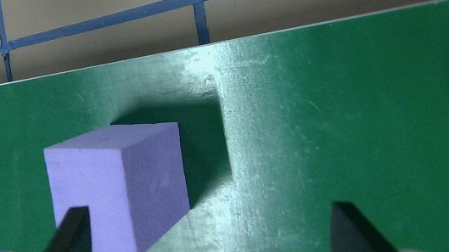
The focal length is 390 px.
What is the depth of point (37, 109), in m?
0.318
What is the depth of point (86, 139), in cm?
24.6
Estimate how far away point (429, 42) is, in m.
0.183
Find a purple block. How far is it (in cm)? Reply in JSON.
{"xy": [121, 171], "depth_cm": 20.8}
